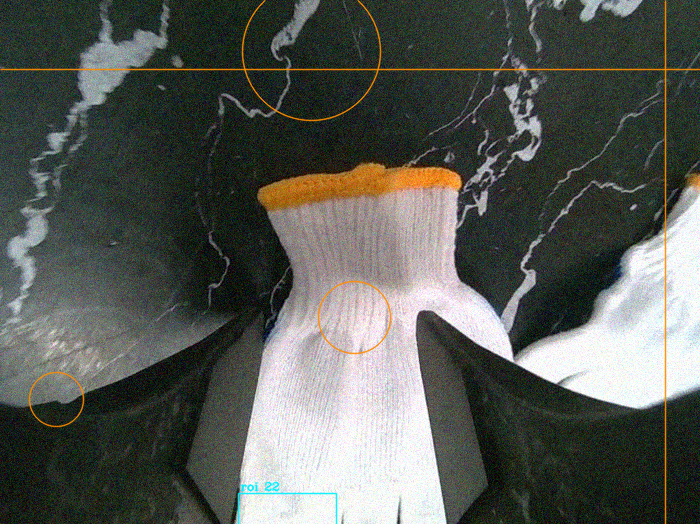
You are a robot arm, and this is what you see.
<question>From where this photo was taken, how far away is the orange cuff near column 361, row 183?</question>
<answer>5.2 in</answer>
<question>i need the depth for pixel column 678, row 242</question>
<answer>8.0 in</answer>
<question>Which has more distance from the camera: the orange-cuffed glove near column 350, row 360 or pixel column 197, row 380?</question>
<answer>the orange-cuffed glove near column 350, row 360</answer>
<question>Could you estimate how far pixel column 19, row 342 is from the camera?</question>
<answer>5.3 in</answer>
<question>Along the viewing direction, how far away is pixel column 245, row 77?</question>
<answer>5.2 in</answer>
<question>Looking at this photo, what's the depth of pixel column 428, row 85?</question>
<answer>6.0 in</answer>
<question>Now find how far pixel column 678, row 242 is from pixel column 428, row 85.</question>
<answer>5.9 in</answer>
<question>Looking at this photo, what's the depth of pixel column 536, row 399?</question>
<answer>2.9 in</answer>
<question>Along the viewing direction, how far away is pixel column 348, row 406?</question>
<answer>6.7 in</answer>
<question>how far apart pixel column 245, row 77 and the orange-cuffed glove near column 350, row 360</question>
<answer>4.1 in</answer>
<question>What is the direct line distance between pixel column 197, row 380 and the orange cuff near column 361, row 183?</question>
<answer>3.0 in</answer>
